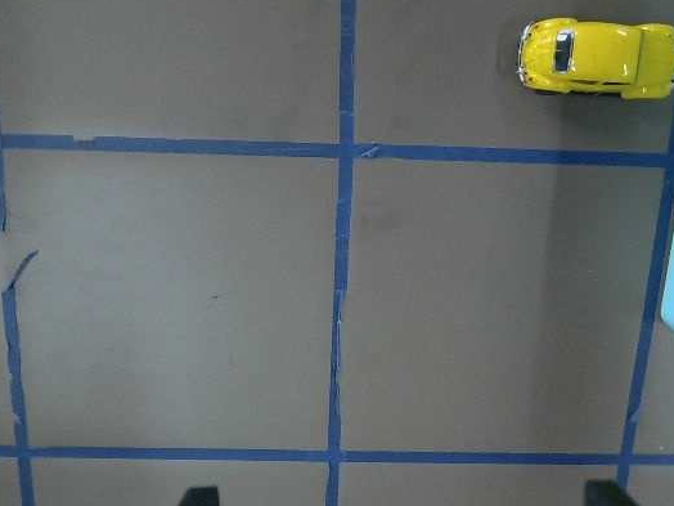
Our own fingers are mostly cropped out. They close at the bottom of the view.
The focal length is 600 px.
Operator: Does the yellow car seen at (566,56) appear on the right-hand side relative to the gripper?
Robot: Yes
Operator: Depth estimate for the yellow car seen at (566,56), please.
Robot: 39.0 cm
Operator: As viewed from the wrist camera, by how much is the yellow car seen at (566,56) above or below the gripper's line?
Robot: 17.8 cm up
